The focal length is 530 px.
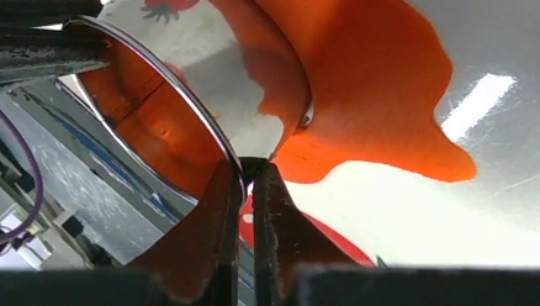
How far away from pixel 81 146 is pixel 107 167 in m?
0.031

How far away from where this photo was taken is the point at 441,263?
6.69 inches

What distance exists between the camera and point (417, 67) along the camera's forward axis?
0.114m

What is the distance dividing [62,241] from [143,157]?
3.163ft

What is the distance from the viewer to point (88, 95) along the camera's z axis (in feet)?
0.537

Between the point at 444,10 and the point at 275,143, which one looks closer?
the point at 444,10

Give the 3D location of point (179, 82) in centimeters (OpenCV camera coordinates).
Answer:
(-2.0, -1.6, 11.9)

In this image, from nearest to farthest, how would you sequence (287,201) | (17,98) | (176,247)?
(176,247), (287,201), (17,98)

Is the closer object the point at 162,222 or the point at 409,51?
the point at 409,51

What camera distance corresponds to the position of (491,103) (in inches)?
4.26

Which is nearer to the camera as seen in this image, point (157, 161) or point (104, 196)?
point (157, 161)

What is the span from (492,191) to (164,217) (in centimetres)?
28.1

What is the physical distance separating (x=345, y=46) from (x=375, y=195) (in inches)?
2.32

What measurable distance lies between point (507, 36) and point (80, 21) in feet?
0.319

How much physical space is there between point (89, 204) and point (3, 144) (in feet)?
0.845

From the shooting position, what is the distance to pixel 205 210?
105 mm

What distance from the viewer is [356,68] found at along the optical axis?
0.127 metres

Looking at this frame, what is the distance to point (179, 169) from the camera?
0.173m

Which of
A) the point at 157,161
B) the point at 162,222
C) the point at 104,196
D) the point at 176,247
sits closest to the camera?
the point at 176,247

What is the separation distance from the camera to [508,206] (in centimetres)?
12.9

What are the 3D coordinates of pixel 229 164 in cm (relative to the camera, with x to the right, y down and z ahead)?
(-1.0, 0.3, 13.2)

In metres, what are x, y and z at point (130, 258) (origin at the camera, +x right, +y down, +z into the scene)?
(-0.189, 0.141, 0.727)

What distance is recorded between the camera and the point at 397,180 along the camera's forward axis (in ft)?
0.500
